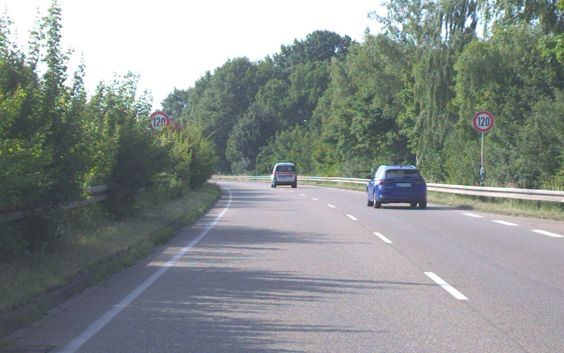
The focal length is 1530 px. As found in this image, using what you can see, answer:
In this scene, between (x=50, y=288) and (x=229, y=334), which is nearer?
(x=229, y=334)

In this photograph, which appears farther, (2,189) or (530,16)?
(530,16)

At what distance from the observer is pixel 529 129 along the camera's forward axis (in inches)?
2314

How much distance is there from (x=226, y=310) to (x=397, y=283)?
416cm

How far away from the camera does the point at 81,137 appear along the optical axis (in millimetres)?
20421

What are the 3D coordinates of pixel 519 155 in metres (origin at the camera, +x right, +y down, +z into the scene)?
(9.55, -0.86, 61.25)

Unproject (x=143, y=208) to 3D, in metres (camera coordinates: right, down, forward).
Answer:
(-2.90, 0.67, 32.19)

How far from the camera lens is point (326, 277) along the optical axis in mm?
20192

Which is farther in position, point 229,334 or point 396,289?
point 396,289

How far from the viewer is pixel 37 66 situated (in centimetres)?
2051

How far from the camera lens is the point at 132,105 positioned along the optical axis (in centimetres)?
3161

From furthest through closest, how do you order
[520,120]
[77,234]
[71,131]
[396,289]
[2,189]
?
[520,120] > [77,234] > [71,131] > [396,289] > [2,189]

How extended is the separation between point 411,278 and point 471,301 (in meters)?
3.29

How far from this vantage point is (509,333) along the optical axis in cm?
1377

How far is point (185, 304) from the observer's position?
16476mm

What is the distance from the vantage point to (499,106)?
60306 millimetres

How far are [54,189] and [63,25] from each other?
379 cm

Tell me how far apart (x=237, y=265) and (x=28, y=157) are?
540cm

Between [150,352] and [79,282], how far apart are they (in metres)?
5.46

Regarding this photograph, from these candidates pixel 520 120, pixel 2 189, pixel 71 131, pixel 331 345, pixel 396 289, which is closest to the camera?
pixel 331 345

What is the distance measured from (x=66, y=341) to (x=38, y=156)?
16.9ft

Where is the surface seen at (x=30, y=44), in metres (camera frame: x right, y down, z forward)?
(-3.28, -1.72, 20.12)

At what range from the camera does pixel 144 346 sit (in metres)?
12.7
